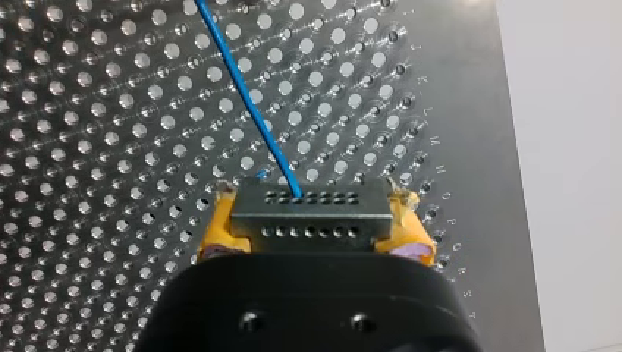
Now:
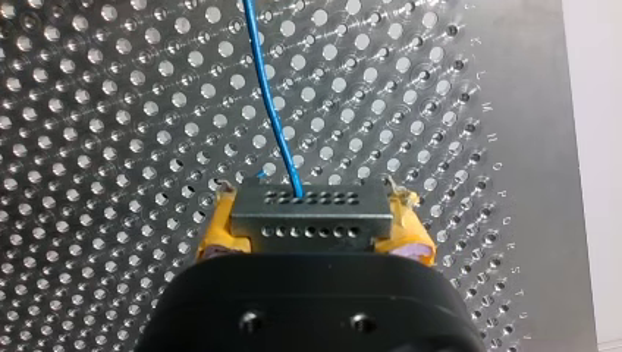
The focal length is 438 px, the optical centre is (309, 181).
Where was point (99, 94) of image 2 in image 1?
[87, 116]
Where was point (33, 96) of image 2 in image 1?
[21, 117]
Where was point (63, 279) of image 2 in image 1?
[49, 297]
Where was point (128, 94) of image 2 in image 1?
[117, 116]
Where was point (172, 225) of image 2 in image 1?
[159, 244]
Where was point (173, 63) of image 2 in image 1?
[163, 87]
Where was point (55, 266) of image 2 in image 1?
[40, 285]
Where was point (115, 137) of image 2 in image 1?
[103, 157]
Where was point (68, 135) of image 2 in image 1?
[56, 156]
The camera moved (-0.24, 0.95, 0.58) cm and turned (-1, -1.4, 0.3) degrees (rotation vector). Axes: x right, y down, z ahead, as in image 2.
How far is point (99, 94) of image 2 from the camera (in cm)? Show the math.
In image 1: (87, 116)
Lens distortion: small
With the camera's turn undone = (87, 116) rotated by (1, 1.4, -0.3) degrees = (99, 110)
Parallax in y = 110 - 94 = 16 px
Pixels from centre = 110 - 181 = -71 px
Depth = (focal length * move down - pixels from centre * move ahead) / parallax = (438 * 0.95 - (-71) * 0.58) / 16 = (416.1 - (-41.18)) / 16 = 457.28 / 16 = 28.6 cm
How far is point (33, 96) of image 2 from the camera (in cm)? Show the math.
In image 1: (21, 117)
Lens distortion: small
With the camera's turn undone = (21, 117) rotated by (1, 1.4, -0.3) degrees = (35, 112)
Parallax in y = 112 - 96 = 16 px
Pixels from centre = 112 - 181 = -69 px
Depth = (focal length * move down - pixels from centre * move ahead) / parallax = (438 * 0.95 - (-69) * 0.58) / 16 = (416.1 - (-40.02)) / 16 = 456.12 / 16 = 28.5 cm
